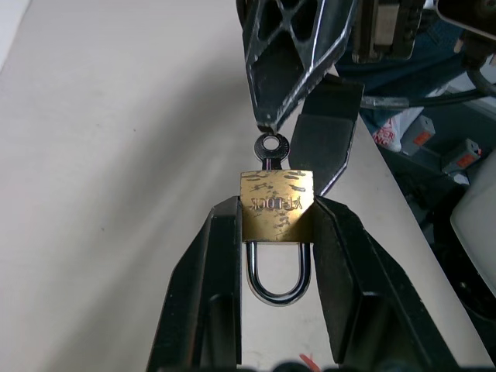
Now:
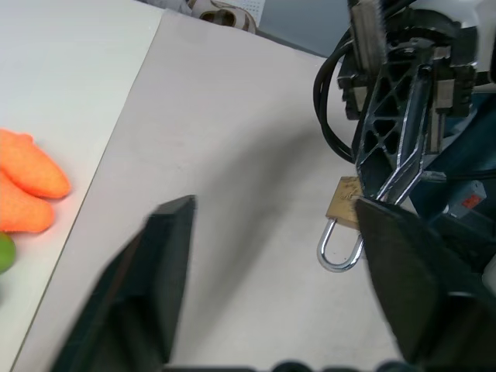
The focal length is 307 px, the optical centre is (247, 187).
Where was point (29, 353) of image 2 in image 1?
out of view
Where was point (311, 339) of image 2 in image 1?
[270, 318]
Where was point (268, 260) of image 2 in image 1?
hidden
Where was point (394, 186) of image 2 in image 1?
moved
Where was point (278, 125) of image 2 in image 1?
[215, 65]
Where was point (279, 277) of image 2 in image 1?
hidden
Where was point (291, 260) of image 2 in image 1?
hidden
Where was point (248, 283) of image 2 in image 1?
hidden
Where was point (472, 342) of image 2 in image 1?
on the gripper
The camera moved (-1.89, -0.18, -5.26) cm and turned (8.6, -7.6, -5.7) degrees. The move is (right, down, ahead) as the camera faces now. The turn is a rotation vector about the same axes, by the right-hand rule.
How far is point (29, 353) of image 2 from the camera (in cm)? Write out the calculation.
In image 1: out of view, so can't triangulate
Estimated depth: about 17.3 cm
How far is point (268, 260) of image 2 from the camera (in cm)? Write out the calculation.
In image 1: hidden, so can't triangulate
Estimated depth: about 26.2 cm
